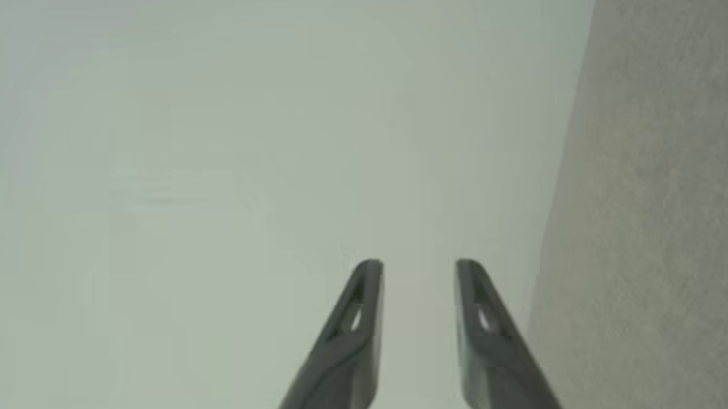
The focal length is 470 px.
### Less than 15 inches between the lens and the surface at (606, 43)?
Yes.

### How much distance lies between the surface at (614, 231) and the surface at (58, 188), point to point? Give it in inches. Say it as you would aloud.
Twenty-eight inches.

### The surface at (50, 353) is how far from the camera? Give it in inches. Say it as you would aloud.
Thirty-three inches.

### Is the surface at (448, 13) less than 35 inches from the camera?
Yes.

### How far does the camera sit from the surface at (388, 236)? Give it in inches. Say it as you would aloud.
Twenty-seven inches.

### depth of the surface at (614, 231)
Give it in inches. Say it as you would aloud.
Ten inches.

